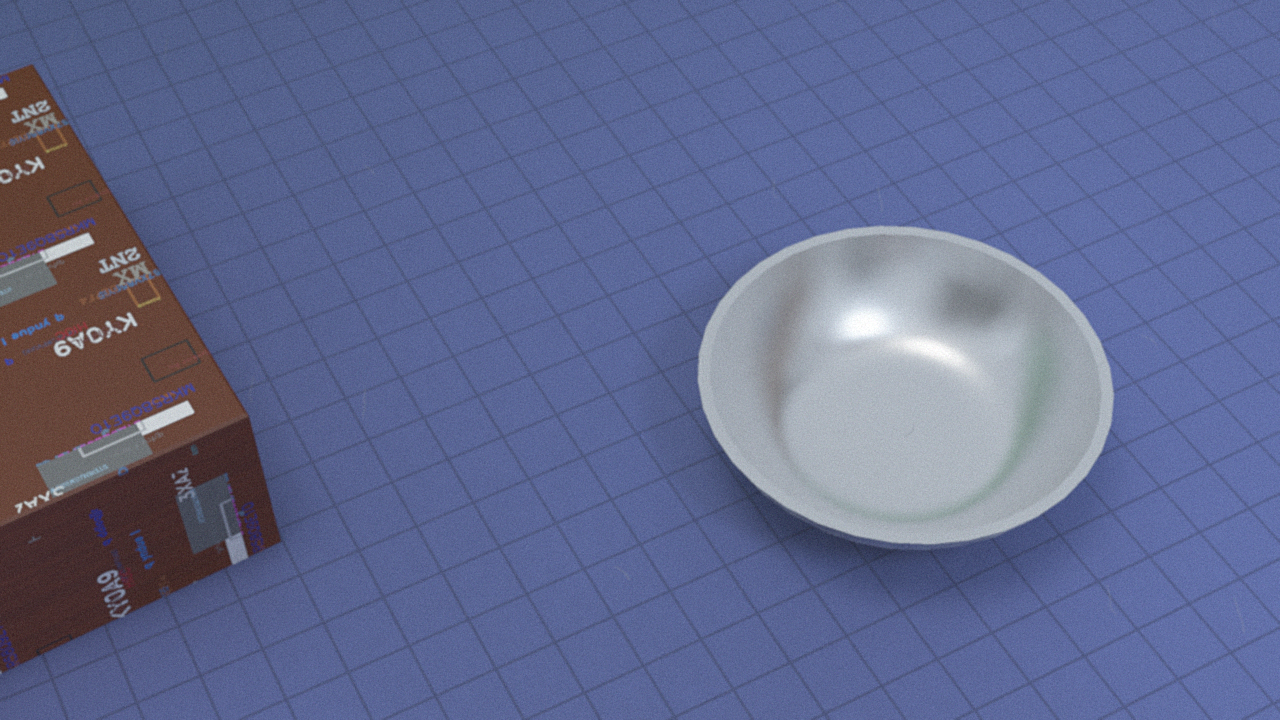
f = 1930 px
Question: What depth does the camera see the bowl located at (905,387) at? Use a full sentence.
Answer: Relative to the camera, the bowl located at (905,387) sits at a depth of 51.9 cm.

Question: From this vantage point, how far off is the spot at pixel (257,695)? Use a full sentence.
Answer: From the lens, the spot at pixel (257,695) is about 46.3 cm away.

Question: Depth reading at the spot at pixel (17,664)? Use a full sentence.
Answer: The estimated depth of the spot at pixel (17,664) from the camera is 46.7 cm.

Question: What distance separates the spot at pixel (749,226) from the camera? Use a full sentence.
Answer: Measured from the camera, the spot at pixel (749,226) is 56.4 cm away.

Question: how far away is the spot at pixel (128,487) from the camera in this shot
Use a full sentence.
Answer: The spot at pixel (128,487) is at a depth of 44.6 cm.

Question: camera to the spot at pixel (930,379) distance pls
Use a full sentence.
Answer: The picture puts the spot at pixel (930,379) at a depth of 52.1 cm.

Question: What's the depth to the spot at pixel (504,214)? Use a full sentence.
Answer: The spot at pixel (504,214) appears at a camera distance of 56.8 cm.

